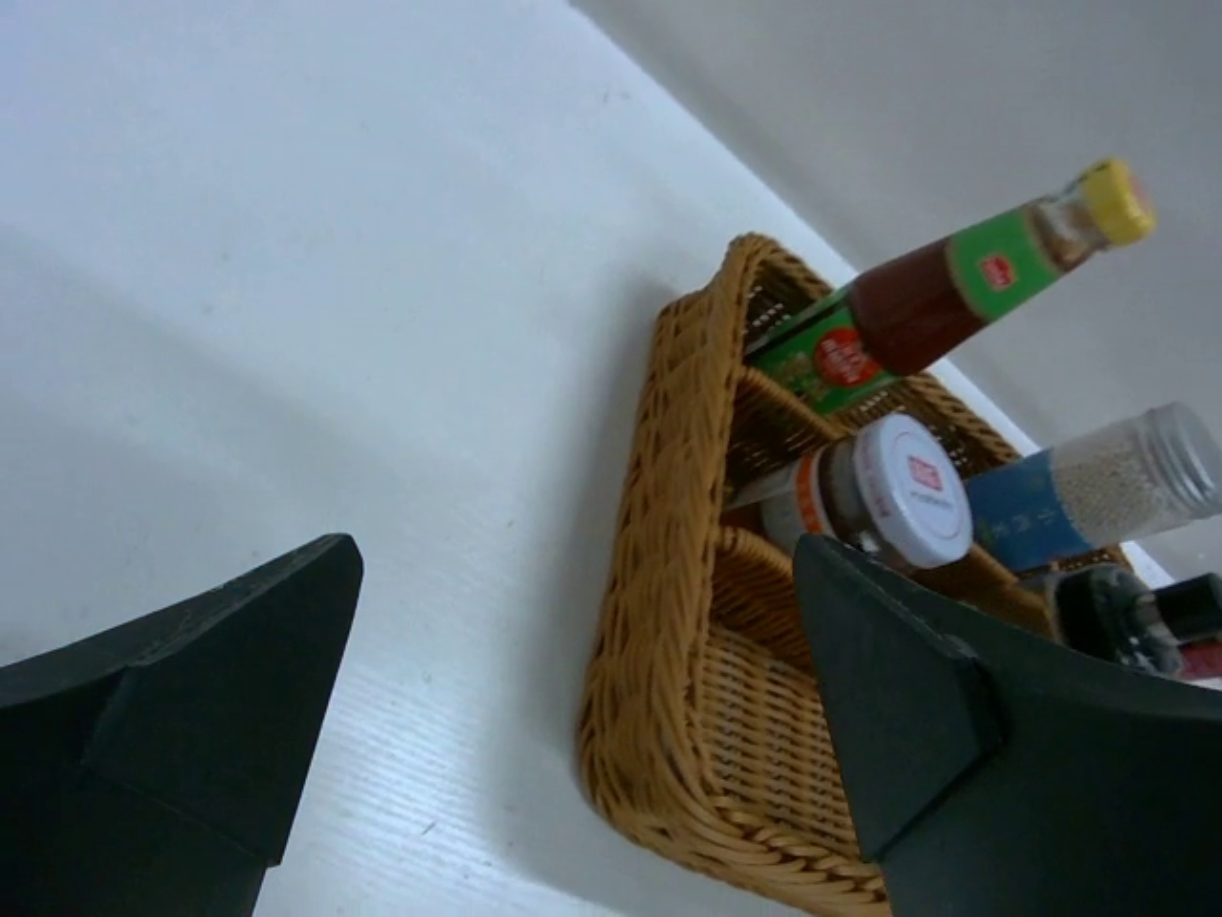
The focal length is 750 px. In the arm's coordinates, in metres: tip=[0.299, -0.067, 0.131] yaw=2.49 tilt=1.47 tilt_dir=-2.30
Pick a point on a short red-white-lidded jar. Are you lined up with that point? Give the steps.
Short red-white-lidded jar: at (884, 491)
Going straight down, the gripper lands at: (348, 684)
Error right in the image ≈ 0.147 m
Error up in the image ≈ 0.072 m
Image right, in the arm's axes = (cos(yaw), sin(yaw)) = (cos(2.49), sin(2.49)) = (-0.795, 0.606)
Image up, in the arm's axes = (-sin(yaw), cos(yaw)) = (-0.606, -0.795)
Move = error right × image right + error up × image up = 0.147 × (-0.795, 0.606) + 0.072 × (-0.606, -0.795) = (-0.160, 0.032) m
Target = tip + move = (0.299, -0.067) + (-0.160, 0.032) = (0.139, -0.035) m
Distance to move = √((-0.160)² + 0.032²) = 0.163 m
Lined up (within 0.02 m)? 0.163 ≥ 0.02, so no
